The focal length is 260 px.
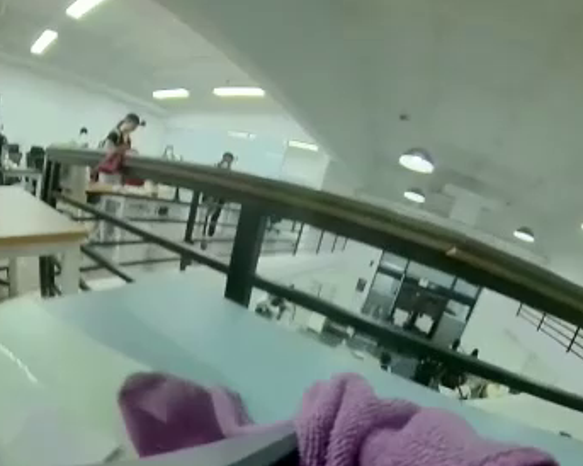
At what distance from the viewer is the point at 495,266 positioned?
0.38 m

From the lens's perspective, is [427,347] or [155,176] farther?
[155,176]

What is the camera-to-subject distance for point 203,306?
463mm

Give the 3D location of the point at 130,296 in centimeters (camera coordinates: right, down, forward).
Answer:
(-29.1, 10.1, 42.0)

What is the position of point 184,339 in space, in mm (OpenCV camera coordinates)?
(-157, 145, 338)

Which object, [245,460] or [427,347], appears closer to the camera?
[245,460]

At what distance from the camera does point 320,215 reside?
1.773 feet

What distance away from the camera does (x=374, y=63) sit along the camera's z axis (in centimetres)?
283.3

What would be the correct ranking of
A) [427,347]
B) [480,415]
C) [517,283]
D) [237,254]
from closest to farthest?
[480,415] < [517,283] < [427,347] < [237,254]

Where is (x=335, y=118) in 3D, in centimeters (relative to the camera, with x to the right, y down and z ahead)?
(60.6, -170.3, 371.6)

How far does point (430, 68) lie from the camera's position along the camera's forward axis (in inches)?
99.61

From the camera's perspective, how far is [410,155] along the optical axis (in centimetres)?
338.5

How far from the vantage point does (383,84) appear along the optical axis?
10.184 ft

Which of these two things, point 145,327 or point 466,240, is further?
point 466,240

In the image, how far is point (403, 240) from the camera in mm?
459

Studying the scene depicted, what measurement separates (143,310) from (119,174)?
675mm

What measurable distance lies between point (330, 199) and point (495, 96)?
10.621ft

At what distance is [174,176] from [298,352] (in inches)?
23.78

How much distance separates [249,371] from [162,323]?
0.527 ft

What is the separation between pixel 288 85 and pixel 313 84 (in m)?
0.33

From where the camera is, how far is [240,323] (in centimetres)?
43.9

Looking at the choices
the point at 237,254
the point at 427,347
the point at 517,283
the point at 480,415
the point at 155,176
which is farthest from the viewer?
the point at 155,176

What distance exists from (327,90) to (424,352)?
341.1 cm
